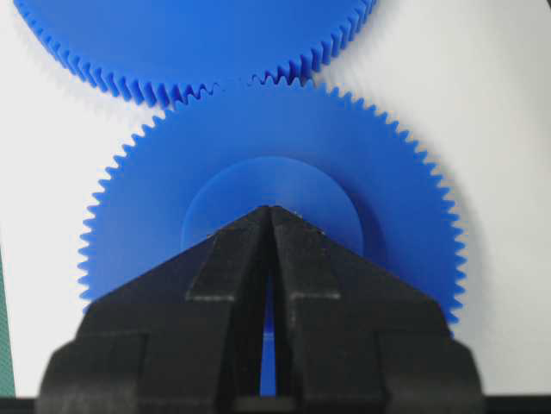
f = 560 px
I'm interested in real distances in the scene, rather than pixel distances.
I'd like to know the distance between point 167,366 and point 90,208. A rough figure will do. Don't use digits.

Twelve centimetres.

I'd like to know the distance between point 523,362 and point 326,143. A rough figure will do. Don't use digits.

Ten centimetres.

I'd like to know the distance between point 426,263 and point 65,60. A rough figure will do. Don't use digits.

Fourteen centimetres.

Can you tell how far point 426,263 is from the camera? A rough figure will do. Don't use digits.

Seventeen centimetres.

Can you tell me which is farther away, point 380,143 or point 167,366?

Point 380,143.

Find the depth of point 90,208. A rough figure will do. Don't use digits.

Eighteen centimetres.

